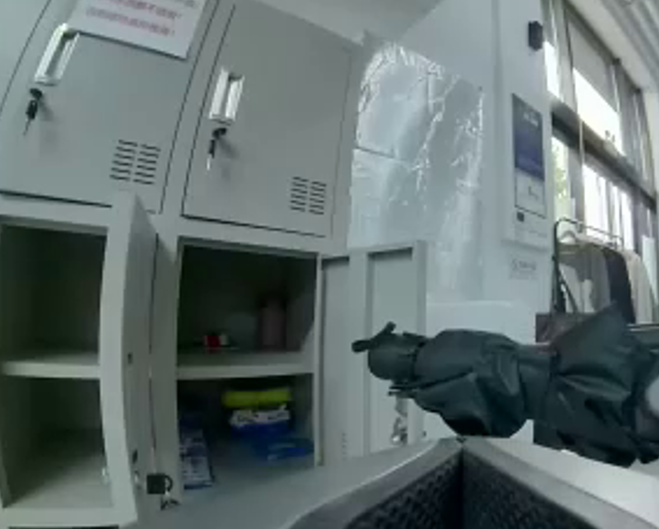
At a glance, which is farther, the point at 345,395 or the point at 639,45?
the point at 639,45

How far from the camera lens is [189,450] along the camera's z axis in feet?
2.283

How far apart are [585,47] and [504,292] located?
2964 millimetres

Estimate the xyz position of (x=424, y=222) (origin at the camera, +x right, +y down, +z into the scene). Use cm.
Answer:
(23.3, -10.7, 86.0)

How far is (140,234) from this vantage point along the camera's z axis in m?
0.406

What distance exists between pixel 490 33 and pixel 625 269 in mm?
1556

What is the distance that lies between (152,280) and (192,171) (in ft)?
0.591

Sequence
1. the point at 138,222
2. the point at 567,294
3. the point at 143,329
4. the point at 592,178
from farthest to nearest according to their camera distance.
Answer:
1. the point at 592,178
2. the point at 567,294
3. the point at 143,329
4. the point at 138,222

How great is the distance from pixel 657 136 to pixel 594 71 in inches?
59.57

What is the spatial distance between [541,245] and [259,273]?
1412mm

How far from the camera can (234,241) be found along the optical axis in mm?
614

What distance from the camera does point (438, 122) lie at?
0.887 metres

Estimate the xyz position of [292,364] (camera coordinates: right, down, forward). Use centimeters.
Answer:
(-7.6, 19.1, 69.0)

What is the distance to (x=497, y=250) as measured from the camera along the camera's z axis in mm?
1465

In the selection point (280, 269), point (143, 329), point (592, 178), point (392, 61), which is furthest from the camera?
point (592, 178)

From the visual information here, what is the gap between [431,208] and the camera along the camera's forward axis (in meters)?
0.870

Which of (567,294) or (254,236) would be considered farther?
(567,294)

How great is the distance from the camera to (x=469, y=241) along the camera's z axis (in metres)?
0.920

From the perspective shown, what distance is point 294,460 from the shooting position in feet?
2.377

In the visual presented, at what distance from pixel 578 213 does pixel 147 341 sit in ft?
8.742

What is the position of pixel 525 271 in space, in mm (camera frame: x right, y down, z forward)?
(949, 30, 1545)

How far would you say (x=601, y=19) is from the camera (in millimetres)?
2418

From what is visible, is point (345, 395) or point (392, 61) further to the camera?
point (392, 61)
